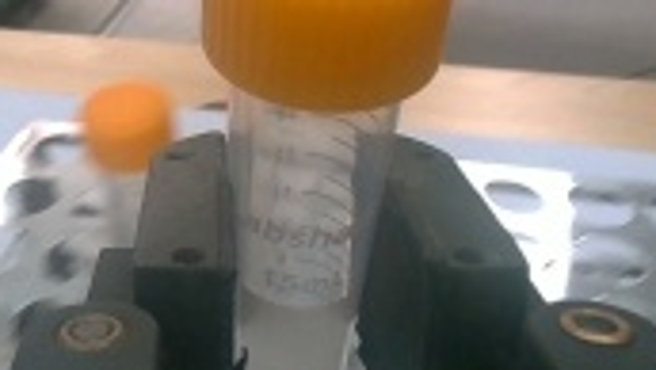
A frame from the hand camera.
### From where this photo was taken, how far away is point (x=89, y=242)?
a) 0.22 m b) 0.36 m c) 0.14 m d) 0.09 m
a

### Measure the straight-line distance from point (x=89, y=242) to point (x=459, y=120).
a) 0.09 m b) 0.15 m c) 0.26 m
c

### From where this photo was taken, how far away is point (x=173, y=345)?
a) 0.03 m b) 0.08 m c) 0.02 m
b

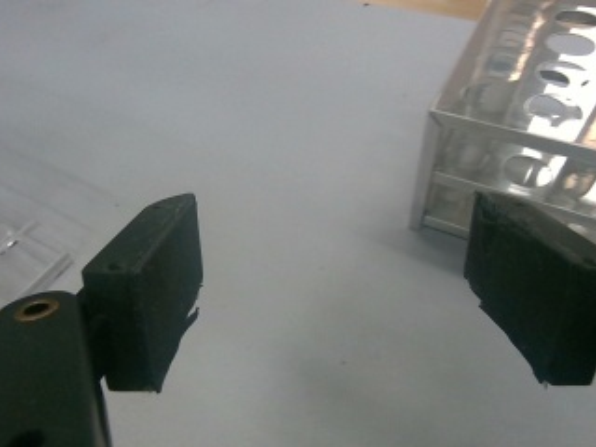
### From where this photo was taken, how far away is point (x=123, y=34)?
a) 0.78 m b) 0.37 m
b

### Measure the straight-line distance from point (x=28, y=92) to point (x=144, y=47).
a) 0.24 m b) 0.37 m c) 0.15 m d) 0.10 m
d

### From where this photo was taken, how far away is point (x=144, y=47)?
a) 0.35 m b) 0.64 m c) 0.19 m d) 0.11 m
a

